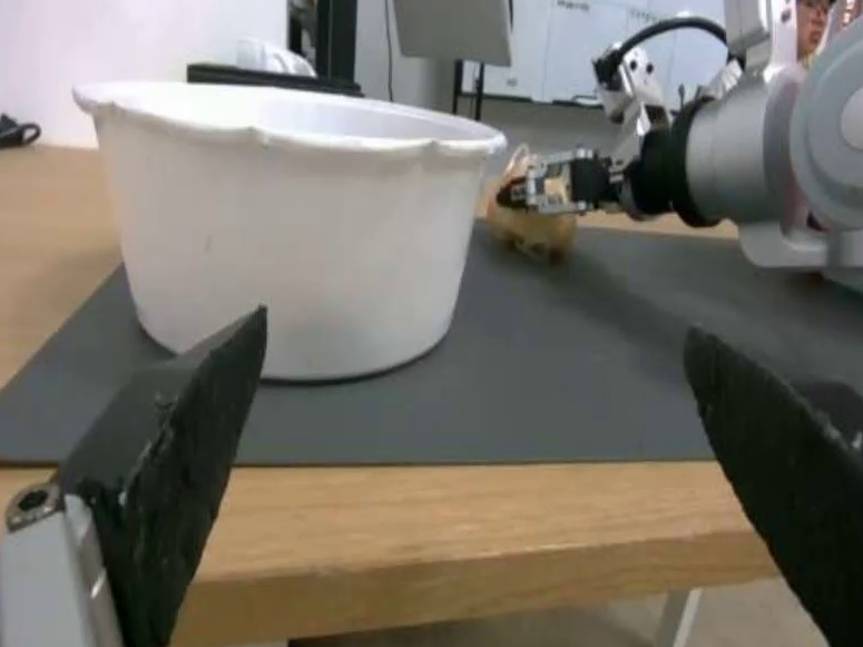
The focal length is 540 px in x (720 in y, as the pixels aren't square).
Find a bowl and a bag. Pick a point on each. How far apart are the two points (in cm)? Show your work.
Bowl: at (287, 219), depth ≈ 24.0 cm
Bag: at (535, 228), depth ≈ 49.5 cm
Offset in the image plane ≈ 16.3 cm
Depth offset = 49.5 - 24.0 = 25.5 cm
Total distance = √(offset in the image plane² + depth offset²) = √(16.3² + 25.5²) = 30.3 cm
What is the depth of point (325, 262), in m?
0.26
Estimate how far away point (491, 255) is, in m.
0.50
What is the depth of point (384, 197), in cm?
25.4
